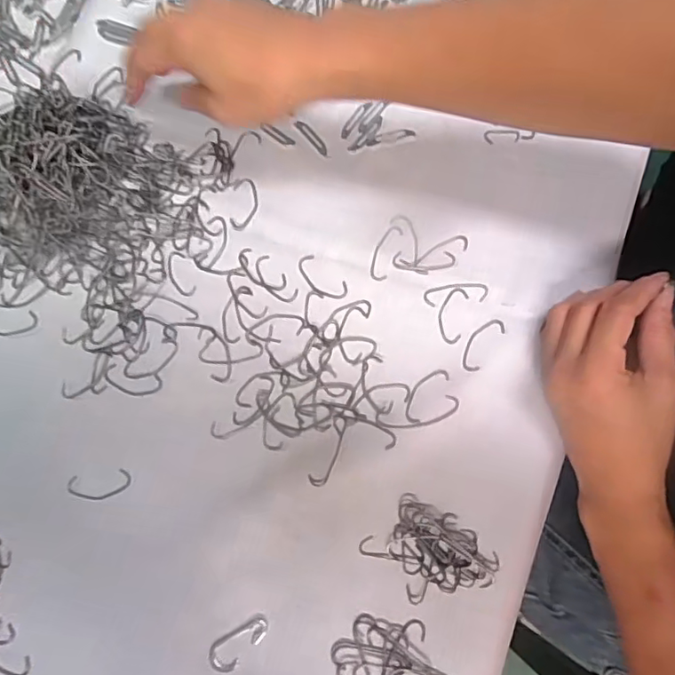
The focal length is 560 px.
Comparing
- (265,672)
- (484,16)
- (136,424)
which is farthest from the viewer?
(136,424)

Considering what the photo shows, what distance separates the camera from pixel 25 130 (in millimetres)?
366

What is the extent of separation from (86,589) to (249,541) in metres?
0.101

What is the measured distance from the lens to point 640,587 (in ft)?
0.919

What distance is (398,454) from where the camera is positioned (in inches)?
13.33

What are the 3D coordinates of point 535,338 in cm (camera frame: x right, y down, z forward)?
(12.8, 0.1, 35.3)

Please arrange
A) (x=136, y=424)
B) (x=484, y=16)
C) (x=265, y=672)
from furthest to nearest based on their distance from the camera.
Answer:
(x=136, y=424) → (x=265, y=672) → (x=484, y=16)

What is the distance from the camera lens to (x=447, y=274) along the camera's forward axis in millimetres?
369

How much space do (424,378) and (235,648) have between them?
195mm

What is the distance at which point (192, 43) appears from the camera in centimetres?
30.6

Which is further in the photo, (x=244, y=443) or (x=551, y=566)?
(x=551, y=566)

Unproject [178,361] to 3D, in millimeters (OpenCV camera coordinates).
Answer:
(-102, 16, 368)

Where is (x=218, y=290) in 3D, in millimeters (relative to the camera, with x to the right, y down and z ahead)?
(-78, -30, 377)

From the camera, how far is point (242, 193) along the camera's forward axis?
394 millimetres

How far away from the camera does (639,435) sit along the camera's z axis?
281 millimetres

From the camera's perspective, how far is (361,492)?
33.6 centimetres

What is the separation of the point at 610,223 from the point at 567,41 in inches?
5.68

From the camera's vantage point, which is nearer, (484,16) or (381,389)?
(484,16)

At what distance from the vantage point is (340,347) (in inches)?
14.26

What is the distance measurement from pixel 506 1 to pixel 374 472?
254 mm

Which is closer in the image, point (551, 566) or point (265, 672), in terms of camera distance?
point (265, 672)

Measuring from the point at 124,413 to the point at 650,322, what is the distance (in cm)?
32.0

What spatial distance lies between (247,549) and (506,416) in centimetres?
17.8
